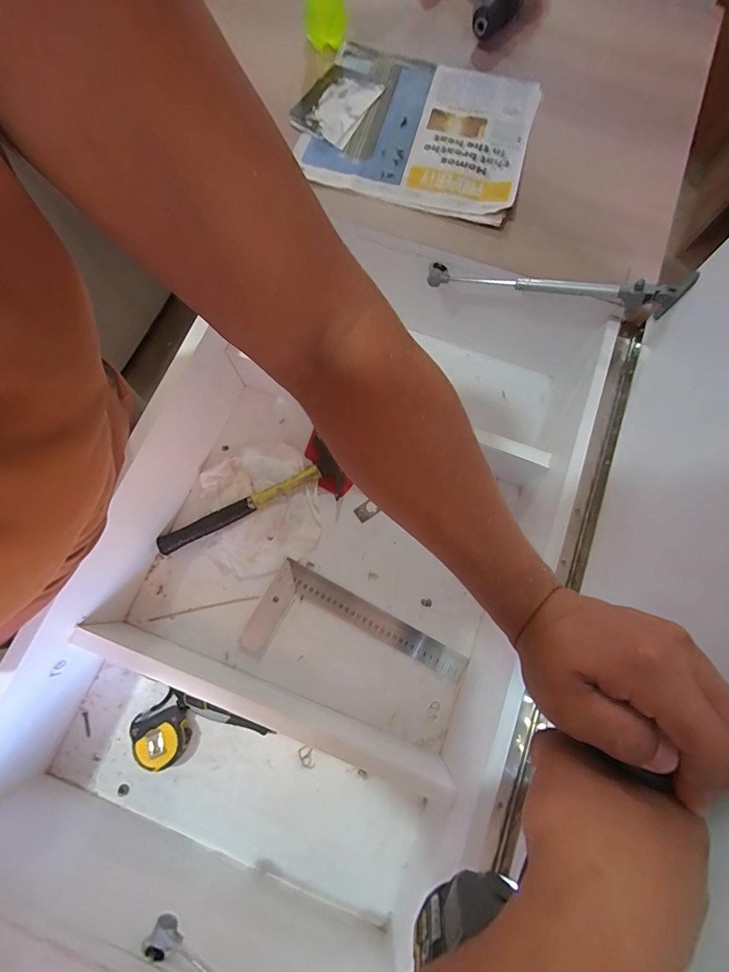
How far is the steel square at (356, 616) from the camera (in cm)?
58.2
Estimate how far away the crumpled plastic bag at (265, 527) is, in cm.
63.2
